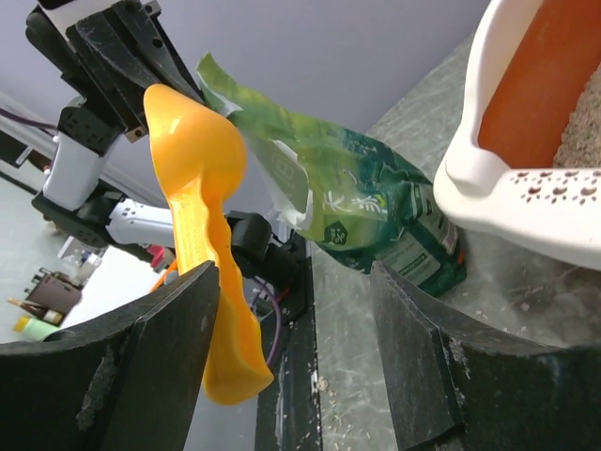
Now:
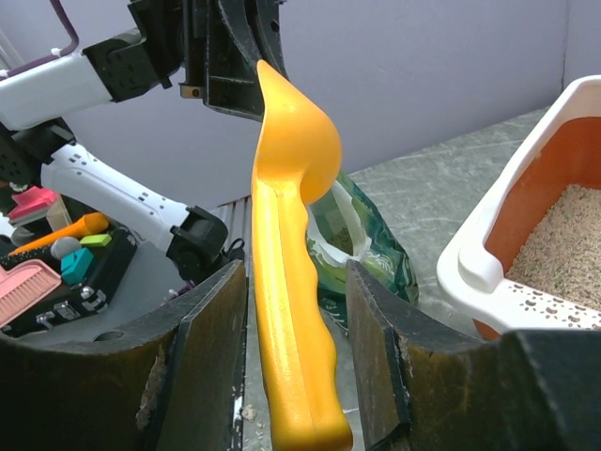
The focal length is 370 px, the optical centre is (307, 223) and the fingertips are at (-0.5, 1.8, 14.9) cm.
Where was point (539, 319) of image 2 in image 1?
[543, 208]
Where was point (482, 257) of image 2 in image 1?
[468, 158]
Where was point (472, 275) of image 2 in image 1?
[461, 182]
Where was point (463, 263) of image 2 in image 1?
[450, 172]
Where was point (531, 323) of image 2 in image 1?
[534, 215]
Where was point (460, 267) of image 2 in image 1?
[450, 177]
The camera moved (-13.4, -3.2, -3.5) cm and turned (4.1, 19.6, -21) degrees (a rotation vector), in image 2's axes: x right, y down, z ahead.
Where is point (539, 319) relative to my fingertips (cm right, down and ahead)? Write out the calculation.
Same point in image 1: (543, 208)
Lens distortion: small
Without the rotation = (543, 208) rotated by (-4.1, -19.6, 21) degrees = (382, 288)
Parallax in x = 382 - 539 = -157 px
Pixels from centre = 382 - 307 = 75 px
Depth = (focal length · move right - pixels from centre · move ahead) / parallax = (370 · (-13.4) - 75 · (-3.5)) / (-157) = (-4958 - (-262.5)) / (-157) = -4695.5 / (-157) = 29.9 cm
Right of the camera ≈ 19.0 cm
Down from the camera ≈ 7.9 cm
Offset = (right, down, depth) - fingertips = (19.0, 7.9, 29.9) - (-0.5, 1.8, 14.9) = (19.5, 6.1, 15.0) cm
Between the fingers? no
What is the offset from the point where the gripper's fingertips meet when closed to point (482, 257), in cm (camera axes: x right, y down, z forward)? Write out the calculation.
Same point in image 1: (468, 158)
Lens distortion: small
Without the rotation = (468, 158) rotated by (-4.1, -19.6, 21) degrees = (341, 223)
Parallax in x = 341 - 482 = -141 px
Pixels from centre = 341 - 307 = 34 px
Depth = (focal length · move right - pixels from centre · move ahead) / parallax = (370 · (-13.4) - 34 · (-3.5)) / (-141) = (-4958 - (-119)) / (-141) = -4839 / (-141) = 34.3 cm
Right of the camera = (x - centre x) · depth / focal length = (482 - 307) · 34.3 / 370 = 16.2 cm
Down from the camera = (y - centre y) · depth / focal length = (257 - 223) · 34.3 / 370 = 3.2 cm
Offset = (right, down, depth) - fingertips = (16.2, 3.2, 34.3) - (-0.5, 1.8, 14.9) = (16.7, 1.4, 19.4) cm
Between the fingers? no
